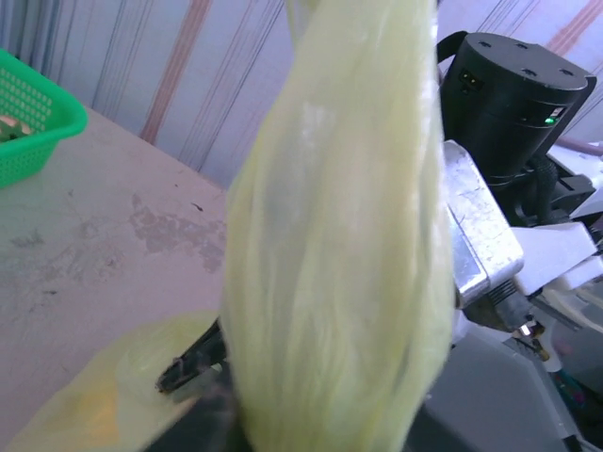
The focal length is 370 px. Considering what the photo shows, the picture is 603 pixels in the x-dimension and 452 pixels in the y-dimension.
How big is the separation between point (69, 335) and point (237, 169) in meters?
0.46

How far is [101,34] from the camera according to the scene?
25.61 inches

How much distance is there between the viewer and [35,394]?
31.4 centimetres

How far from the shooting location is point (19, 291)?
36.7 centimetres

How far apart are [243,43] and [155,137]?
259 millimetres

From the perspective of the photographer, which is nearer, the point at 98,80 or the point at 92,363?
the point at 92,363

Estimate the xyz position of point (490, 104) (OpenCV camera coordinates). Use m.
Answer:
(0.084, -0.052, 0.159)

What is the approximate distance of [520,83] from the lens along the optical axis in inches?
5.86

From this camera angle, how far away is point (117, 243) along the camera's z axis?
475mm

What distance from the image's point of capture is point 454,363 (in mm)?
691

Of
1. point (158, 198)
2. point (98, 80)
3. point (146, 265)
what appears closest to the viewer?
point (146, 265)

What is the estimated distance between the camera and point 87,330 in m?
0.38

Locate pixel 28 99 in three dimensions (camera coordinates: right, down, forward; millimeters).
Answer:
(-355, -164, 479)

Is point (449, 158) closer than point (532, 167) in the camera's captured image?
Yes

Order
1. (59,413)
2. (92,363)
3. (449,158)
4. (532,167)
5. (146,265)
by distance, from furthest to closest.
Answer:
(146,265) → (92,363) → (59,413) → (532,167) → (449,158)

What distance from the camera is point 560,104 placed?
15.4 cm

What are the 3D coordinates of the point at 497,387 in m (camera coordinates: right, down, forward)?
(0.393, 0.322, 0.714)

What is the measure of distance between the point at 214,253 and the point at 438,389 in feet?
1.43

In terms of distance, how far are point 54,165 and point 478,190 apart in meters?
0.58

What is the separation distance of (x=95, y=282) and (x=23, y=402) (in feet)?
0.46

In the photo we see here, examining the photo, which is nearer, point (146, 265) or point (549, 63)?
point (549, 63)

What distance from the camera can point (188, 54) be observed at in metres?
0.65

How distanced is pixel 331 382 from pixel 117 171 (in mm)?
594
